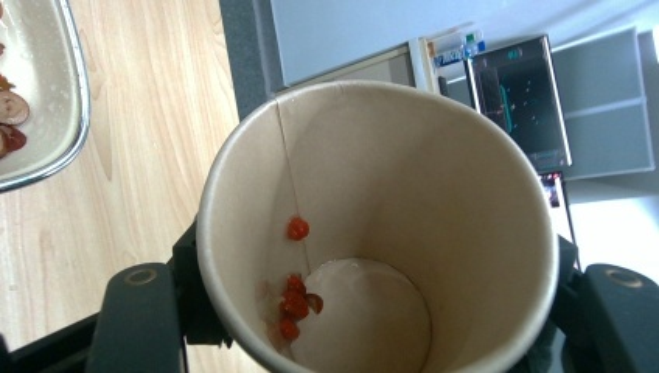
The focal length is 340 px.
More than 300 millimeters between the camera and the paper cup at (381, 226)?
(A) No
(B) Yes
A
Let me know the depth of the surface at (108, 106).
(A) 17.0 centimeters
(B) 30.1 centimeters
B
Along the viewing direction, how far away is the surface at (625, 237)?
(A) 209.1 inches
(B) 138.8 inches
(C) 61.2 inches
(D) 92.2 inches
D
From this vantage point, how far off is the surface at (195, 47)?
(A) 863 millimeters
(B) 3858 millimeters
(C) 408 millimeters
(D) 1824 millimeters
C
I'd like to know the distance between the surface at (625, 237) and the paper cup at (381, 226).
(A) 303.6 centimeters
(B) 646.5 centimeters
A
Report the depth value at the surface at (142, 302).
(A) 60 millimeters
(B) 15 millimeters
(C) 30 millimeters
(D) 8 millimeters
A
